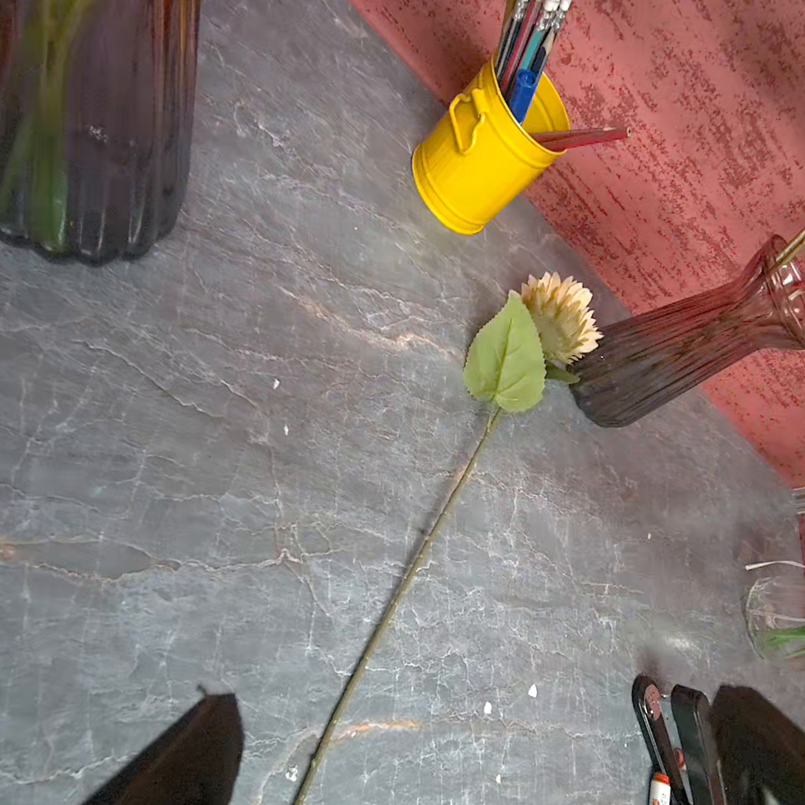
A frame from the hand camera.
A crop window is centered on the cream sunflower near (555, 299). To re-center it on the dark ribbed vase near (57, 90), which way should it slide, right or left?
left
Which piece, right or left, would the leaf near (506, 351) land in if the picture were sliced top to bottom at a point between the leaf and the dark ribbed vase?
right
If the gripper traveled in a straight line from the camera to each object, which trip would be shorter, the dark ribbed vase or the cream sunflower?
the dark ribbed vase
A scanner reads this picture one horizontal line at a time, beginning with the top line. Which of the dark ribbed vase or the leaf does it reach first?
the dark ribbed vase
Would an arrow drawn from the gripper pointing away from the cream sunflower aim to the left or right?
left
